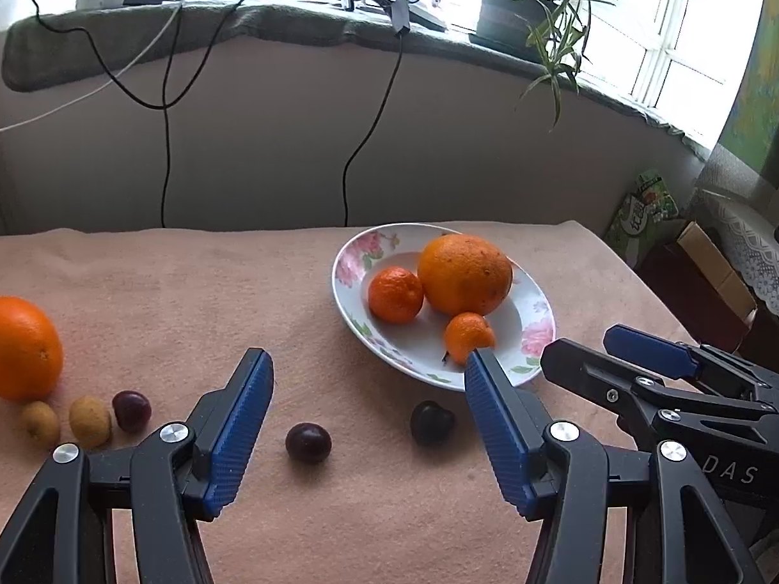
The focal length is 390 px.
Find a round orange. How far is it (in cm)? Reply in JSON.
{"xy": [464, 274], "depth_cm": 27.4}
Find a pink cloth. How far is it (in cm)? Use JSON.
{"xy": [393, 548], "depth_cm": 15.8}
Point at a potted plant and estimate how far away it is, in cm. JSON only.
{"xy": [535, 17], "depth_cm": 47.1}
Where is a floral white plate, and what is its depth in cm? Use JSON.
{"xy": [524, 320], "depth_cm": 29.8}
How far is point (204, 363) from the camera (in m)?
0.230
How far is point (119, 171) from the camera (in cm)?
39.5
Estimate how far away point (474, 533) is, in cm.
16.9
